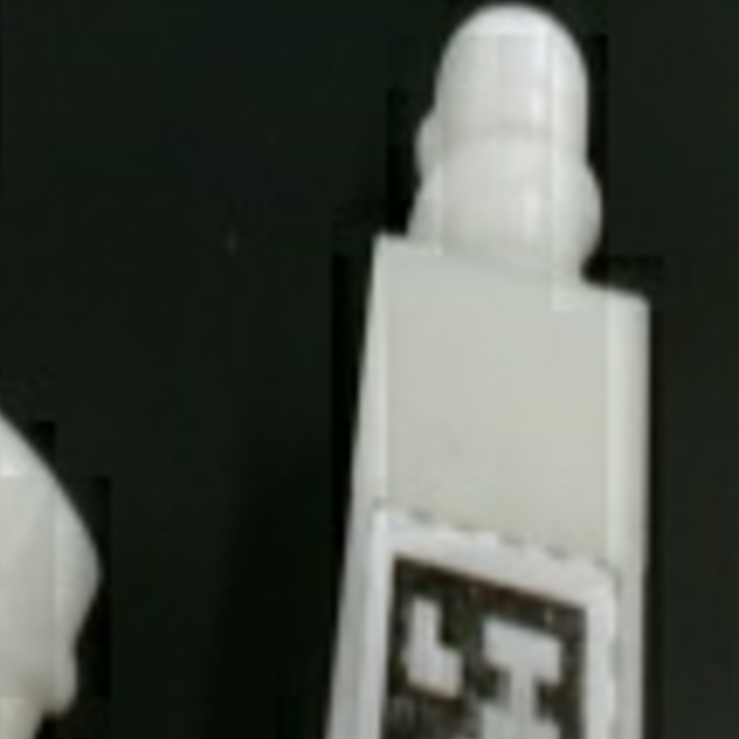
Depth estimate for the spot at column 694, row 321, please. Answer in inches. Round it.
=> 6 inches
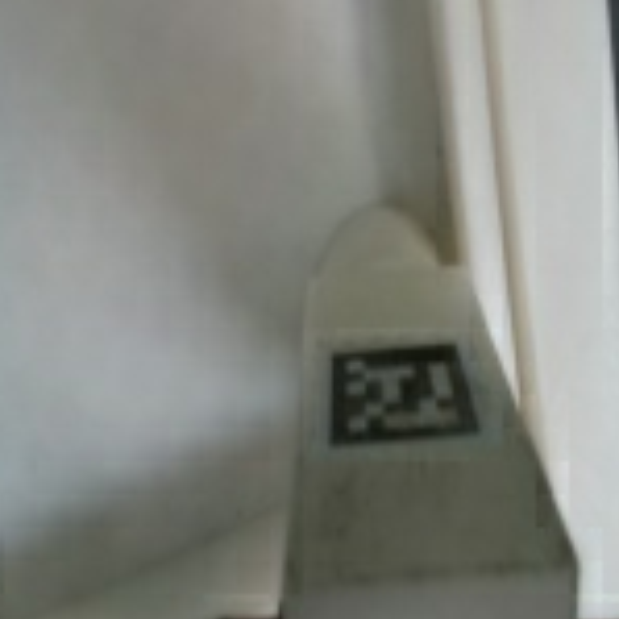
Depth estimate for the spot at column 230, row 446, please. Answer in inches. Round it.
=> 6 inches
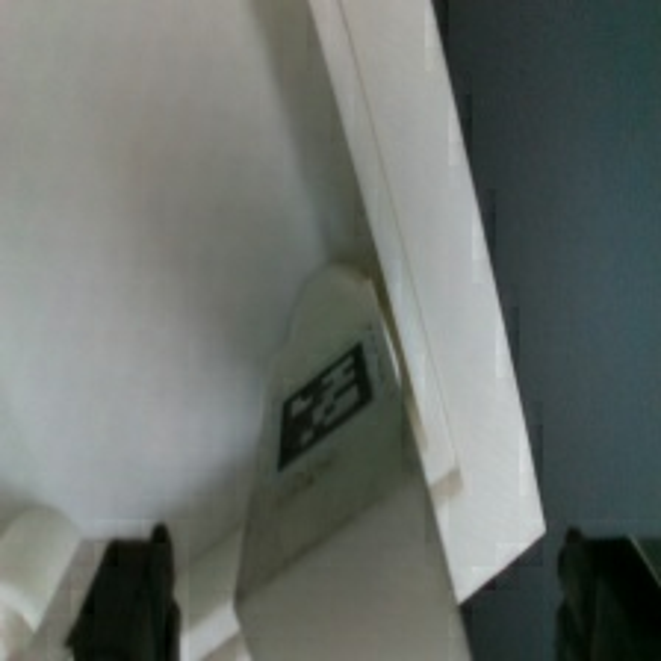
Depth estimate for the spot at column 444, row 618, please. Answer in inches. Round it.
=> 3 inches
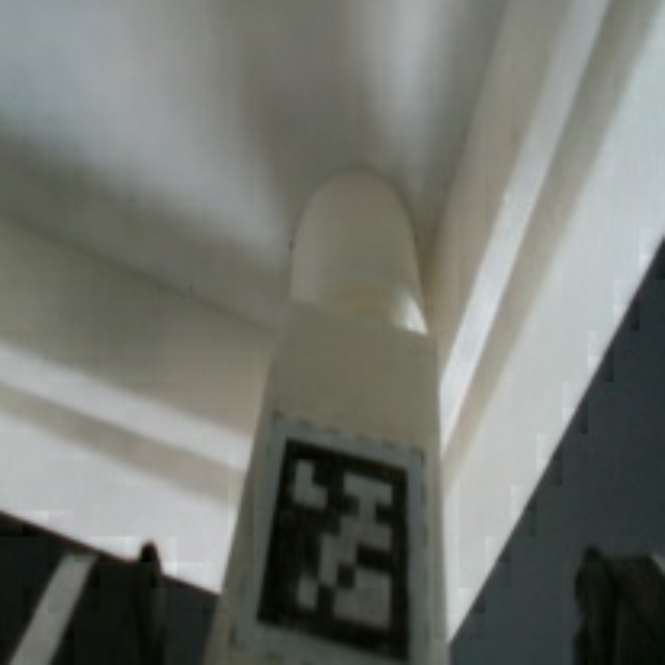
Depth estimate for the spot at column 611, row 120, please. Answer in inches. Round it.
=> 4 inches
